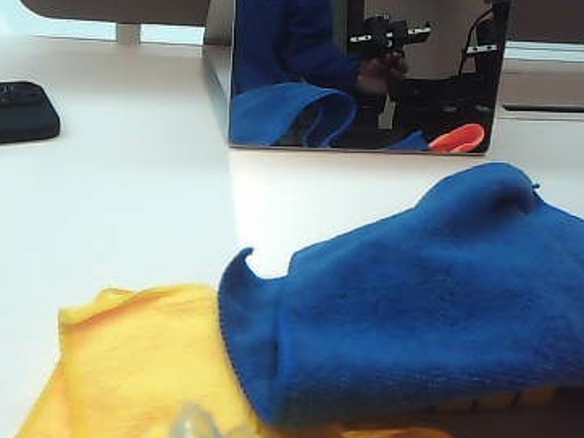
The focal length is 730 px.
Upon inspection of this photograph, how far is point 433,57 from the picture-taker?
0.535 meters

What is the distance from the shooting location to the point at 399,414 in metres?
0.264

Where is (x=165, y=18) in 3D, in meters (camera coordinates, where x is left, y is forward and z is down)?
(0.115, 0.657, -0.183)

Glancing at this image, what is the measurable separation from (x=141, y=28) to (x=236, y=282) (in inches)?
16.76

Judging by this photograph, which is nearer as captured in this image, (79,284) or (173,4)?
(79,284)

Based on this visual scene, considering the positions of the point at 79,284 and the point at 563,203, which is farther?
the point at 563,203

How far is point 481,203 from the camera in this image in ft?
1.085

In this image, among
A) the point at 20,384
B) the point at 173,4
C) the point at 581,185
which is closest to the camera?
the point at 20,384

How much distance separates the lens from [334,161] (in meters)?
0.520

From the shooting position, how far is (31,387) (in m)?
0.301

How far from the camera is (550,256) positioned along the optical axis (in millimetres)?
315

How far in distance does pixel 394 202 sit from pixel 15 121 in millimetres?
260

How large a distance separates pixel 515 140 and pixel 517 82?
0.138 metres

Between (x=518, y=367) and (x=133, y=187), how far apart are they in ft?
0.884

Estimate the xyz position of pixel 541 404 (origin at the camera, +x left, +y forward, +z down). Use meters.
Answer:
(-0.109, 0.336, 0.082)

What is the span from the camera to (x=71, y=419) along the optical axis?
10.62 inches

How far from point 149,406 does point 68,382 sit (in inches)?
1.33

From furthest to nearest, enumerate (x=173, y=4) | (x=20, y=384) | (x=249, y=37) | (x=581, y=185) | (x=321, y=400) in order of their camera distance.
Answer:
(x=173, y=4) > (x=581, y=185) > (x=249, y=37) > (x=20, y=384) > (x=321, y=400)

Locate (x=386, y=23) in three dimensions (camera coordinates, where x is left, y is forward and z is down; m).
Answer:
(-0.066, 0.522, -0.139)

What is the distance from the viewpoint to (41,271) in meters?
0.366

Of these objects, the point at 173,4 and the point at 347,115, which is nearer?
the point at 347,115

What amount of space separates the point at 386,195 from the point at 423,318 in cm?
20.9

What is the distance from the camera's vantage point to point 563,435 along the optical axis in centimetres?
32.3
